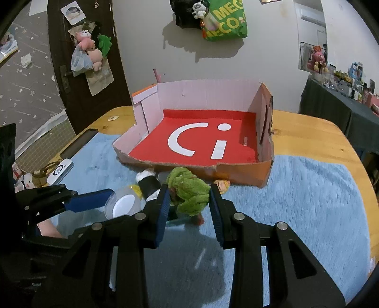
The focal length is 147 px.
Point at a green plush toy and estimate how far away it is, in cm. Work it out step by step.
Position in the image: (189, 192)
Endpoints: (166, 178), (204, 207)
Apparent size = √((204 − 166)² + (207 − 178)²) = 48 px
Physical size ≈ 3.8 cm
Distance = focal length × physical size / apparent size = 147 × 3.8 / 48 = 11.6 cm
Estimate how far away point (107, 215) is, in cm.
12.5
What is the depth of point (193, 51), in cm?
106.0
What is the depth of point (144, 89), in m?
0.330
